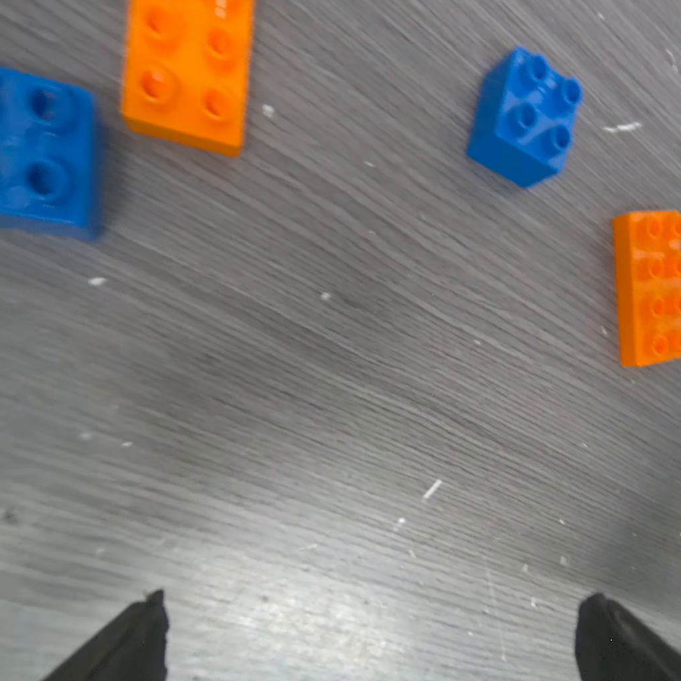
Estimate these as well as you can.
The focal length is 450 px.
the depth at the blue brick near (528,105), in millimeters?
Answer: 154 mm.
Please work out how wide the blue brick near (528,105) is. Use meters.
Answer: 0.04 m.
